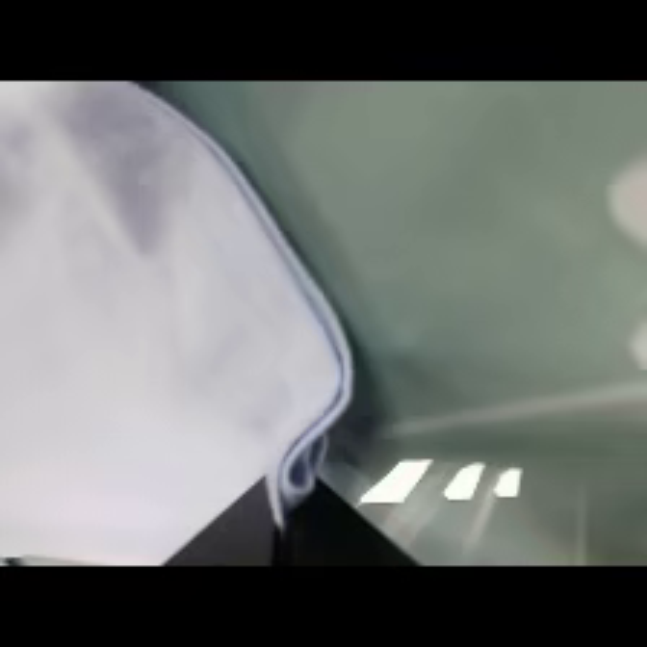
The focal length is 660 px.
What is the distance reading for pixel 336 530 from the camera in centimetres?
14.9

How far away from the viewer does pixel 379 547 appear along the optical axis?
138 mm

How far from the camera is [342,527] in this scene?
150 mm
